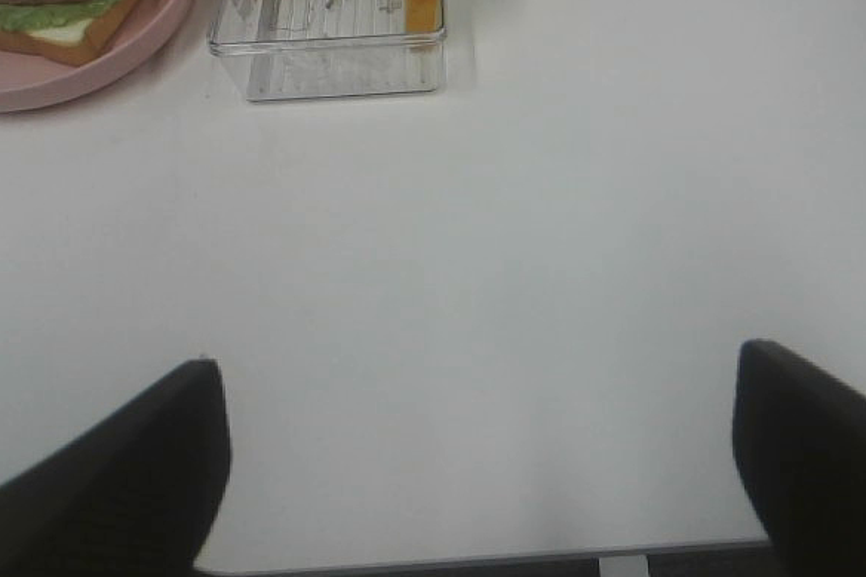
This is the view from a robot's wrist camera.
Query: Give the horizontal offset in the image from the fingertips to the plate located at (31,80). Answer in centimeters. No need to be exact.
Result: left by 26cm
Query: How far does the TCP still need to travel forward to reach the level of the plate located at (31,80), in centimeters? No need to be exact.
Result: 35cm
